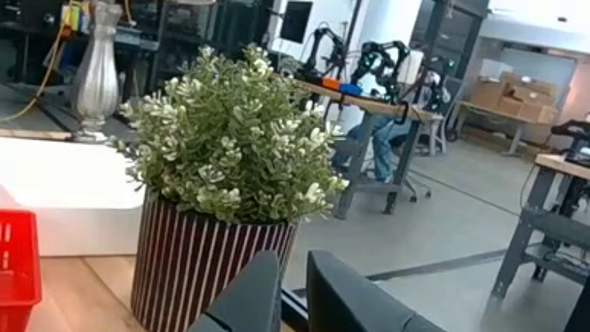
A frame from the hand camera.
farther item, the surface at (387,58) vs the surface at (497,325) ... The surface at (387,58)
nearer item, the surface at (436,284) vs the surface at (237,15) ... The surface at (436,284)
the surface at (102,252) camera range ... 0.49 m
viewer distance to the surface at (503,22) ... 4.73 m
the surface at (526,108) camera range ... 4.55 m
